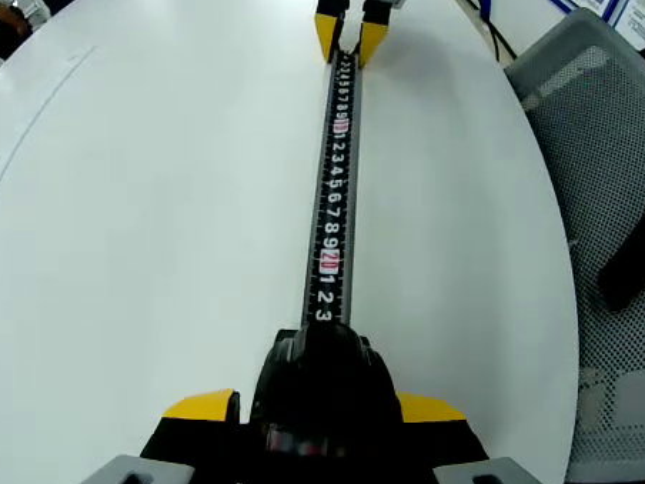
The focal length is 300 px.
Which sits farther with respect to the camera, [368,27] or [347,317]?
[368,27]

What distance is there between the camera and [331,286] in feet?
0.514

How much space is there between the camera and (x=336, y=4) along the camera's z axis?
20.7 centimetres

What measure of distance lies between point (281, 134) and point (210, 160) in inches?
2.15

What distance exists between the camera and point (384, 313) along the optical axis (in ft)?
0.529

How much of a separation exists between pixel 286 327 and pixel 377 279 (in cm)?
5.8

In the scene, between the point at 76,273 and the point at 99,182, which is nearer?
the point at 76,273

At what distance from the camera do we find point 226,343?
0.493 feet

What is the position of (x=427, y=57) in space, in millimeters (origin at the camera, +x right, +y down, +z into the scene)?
(114, -205, 274)

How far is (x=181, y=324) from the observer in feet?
0.501

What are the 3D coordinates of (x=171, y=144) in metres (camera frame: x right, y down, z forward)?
(-0.116, -0.077, 0.206)

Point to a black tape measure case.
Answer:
(320, 429)

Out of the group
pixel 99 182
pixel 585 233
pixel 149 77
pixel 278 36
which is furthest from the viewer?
pixel 278 36

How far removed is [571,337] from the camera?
0.514ft

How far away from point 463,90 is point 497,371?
256 millimetres

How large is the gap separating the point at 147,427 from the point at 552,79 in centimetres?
49.6

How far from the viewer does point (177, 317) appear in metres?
0.154

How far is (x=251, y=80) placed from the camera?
239 millimetres
